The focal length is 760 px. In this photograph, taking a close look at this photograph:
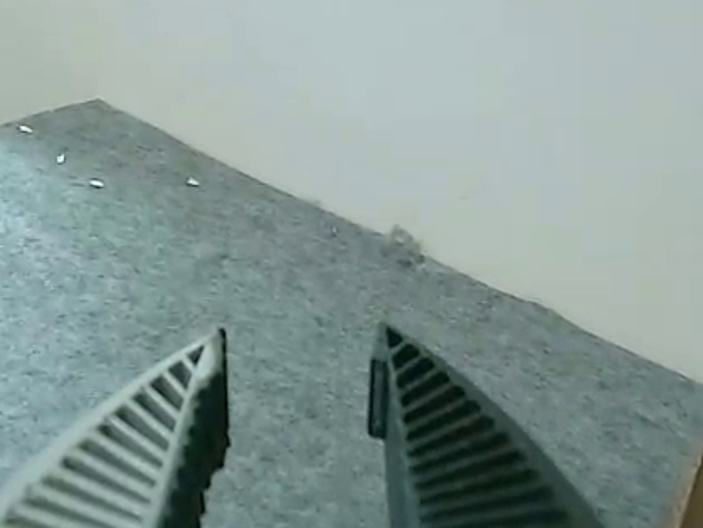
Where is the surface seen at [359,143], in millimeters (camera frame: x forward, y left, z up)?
(523, -5, 84)

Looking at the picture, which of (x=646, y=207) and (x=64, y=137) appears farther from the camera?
(x=64, y=137)

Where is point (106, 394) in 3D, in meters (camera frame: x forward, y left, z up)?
(0.333, 0.108, -0.058)

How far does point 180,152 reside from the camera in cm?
57.3

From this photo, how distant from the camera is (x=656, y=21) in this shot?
1.370 ft

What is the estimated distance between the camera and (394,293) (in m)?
0.47

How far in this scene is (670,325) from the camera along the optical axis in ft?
1.55

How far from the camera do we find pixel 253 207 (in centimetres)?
52.4

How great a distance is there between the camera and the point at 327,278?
466 mm

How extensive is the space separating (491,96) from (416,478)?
1.323 ft

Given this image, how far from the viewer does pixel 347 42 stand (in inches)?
19.76

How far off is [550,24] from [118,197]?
0.951 ft

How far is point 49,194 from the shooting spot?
47.2 centimetres

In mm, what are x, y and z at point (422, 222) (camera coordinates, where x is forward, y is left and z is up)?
(522, -49, 28)

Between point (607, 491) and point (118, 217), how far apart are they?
0.31 metres

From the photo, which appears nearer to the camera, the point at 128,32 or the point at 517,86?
the point at 517,86

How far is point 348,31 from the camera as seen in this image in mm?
498

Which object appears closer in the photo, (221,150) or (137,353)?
(137,353)

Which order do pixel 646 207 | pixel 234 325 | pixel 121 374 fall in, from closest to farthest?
pixel 121 374
pixel 234 325
pixel 646 207

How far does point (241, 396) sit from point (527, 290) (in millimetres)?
228

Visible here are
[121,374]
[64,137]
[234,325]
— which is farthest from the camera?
[64,137]

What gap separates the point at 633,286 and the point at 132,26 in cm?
41.1

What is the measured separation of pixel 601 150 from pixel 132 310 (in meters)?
0.28
